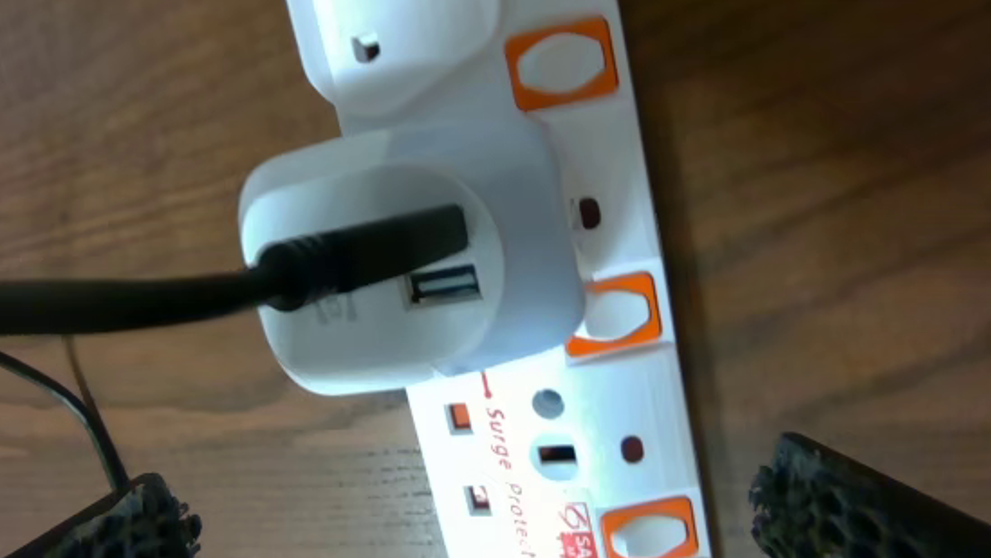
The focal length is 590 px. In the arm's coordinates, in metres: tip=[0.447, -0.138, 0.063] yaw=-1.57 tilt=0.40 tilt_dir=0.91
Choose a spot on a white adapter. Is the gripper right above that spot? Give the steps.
White adapter: pixel (484, 309)
Going straight down, the gripper lands at: (514, 400)
Error right in the image ≈ 0.002 m
Error up in the image ≈ 0.029 m
Image right, in the arm's axes = (cos(yaw), sin(yaw)) = (cos(-1.57), sin(-1.57)) = (0.001, -1.000)
Image up, in the arm's axes = (-sin(yaw), cos(yaw)) = (1.000, 0.001)
Move = error right · image right + error up · image up = 0.002 · (0.001, -1.000) + 0.029 · (1.000, 0.001) = (0.029, -0.002) m
Target = tip + move = (0.447, -0.138) + (0.029, -0.002) = (0.476, -0.140) m
Length of the move = √(0.029² + (-0.002)²) = 0.029 m
Lined up (within 0.02 m)? 0.029 ≥ 0.02, so no
